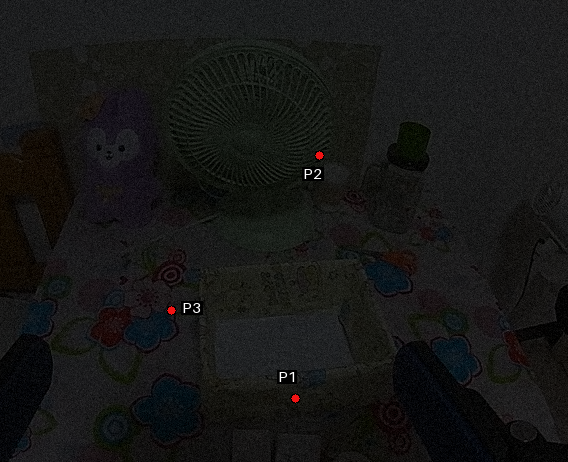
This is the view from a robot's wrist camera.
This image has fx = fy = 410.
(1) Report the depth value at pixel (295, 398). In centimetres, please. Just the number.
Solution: 38.8
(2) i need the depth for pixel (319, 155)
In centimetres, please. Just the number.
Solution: 51.9
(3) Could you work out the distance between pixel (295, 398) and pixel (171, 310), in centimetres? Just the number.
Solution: 22.9
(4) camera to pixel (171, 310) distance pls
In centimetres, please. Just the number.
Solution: 53.5
